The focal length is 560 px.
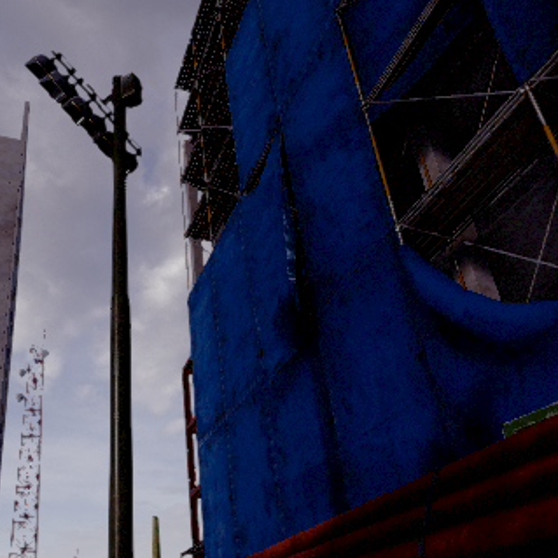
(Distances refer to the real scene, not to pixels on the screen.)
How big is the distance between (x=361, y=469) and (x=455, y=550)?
1150 cm

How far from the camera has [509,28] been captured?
35.2ft

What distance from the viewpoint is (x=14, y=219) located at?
121 ft

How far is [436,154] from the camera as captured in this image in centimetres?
1513

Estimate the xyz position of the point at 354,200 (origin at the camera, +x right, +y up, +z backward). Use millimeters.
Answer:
(1996, 1960, -14989)

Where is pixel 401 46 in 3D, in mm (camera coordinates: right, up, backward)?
(2955, 5434, -14119)

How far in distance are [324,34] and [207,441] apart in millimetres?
16114

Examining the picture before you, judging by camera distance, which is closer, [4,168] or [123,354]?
[123,354]

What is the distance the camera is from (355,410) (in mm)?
13475

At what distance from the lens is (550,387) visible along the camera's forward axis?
27.2ft

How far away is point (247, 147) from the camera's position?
23.4 meters

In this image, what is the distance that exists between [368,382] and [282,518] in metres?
6.08

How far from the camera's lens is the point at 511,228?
42.2ft

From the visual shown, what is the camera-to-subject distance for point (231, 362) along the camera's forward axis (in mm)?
22026

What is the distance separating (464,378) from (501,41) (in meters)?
6.29

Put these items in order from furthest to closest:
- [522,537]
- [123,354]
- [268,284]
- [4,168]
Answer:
1. [4,168]
2. [268,284]
3. [123,354]
4. [522,537]

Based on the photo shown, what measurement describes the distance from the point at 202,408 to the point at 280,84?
541 inches

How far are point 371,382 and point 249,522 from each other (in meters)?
8.71

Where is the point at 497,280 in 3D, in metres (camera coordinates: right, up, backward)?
(5.80, -0.12, -14.74)

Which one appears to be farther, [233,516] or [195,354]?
[195,354]

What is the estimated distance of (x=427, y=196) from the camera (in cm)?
1231

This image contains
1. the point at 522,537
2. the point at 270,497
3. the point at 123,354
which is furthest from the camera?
the point at 270,497
